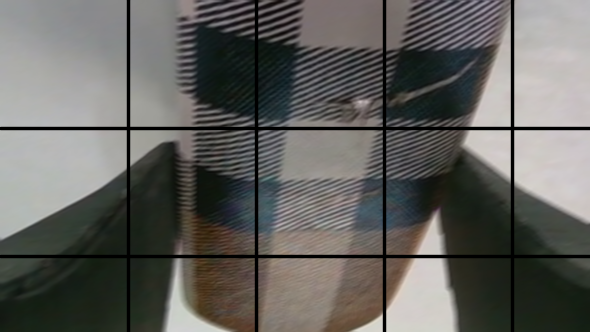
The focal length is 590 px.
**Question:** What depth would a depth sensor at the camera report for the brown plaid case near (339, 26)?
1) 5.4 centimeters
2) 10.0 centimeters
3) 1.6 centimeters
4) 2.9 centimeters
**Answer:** 2

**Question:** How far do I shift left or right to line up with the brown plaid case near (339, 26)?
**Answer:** 0.5 centimeters right.

